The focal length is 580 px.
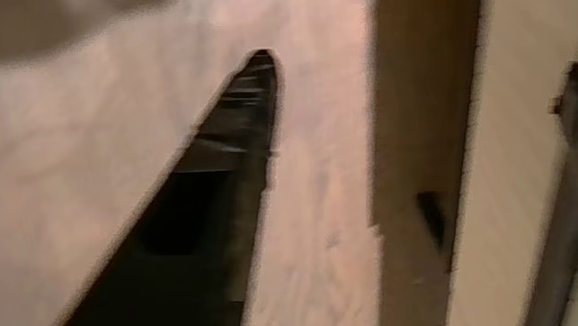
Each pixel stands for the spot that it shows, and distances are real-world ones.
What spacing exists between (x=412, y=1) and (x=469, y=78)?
0.100 meters

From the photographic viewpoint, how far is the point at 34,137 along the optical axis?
50.6 cm

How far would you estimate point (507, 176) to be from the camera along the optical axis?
1.144 feet

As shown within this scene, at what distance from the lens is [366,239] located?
0.624 meters

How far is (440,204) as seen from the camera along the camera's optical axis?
58.4cm

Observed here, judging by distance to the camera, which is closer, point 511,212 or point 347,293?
point 511,212

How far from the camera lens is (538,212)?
0.310m

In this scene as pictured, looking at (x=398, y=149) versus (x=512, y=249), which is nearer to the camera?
(x=512, y=249)

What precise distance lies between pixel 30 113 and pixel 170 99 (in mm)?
108

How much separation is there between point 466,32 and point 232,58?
20.4 cm

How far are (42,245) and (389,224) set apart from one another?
0.332 m

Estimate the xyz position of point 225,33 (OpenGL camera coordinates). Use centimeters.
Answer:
(-5.0, 10.4, -46.9)

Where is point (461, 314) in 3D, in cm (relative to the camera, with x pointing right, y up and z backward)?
(14.4, -12.6, -47.9)

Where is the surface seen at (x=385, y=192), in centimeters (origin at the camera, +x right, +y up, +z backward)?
(9.8, -2.9, -58.8)

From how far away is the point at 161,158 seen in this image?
0.532 meters

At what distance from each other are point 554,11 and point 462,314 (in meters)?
0.287

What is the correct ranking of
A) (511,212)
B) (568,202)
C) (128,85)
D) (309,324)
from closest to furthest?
(568,202) → (511,212) → (128,85) → (309,324)

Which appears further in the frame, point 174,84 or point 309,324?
point 309,324

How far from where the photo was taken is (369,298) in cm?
67.8

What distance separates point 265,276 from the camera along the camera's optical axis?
0.633 meters

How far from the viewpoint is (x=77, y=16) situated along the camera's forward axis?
0.450 m

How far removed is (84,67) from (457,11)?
307 mm

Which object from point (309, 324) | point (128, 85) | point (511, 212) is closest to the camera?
point (511, 212)
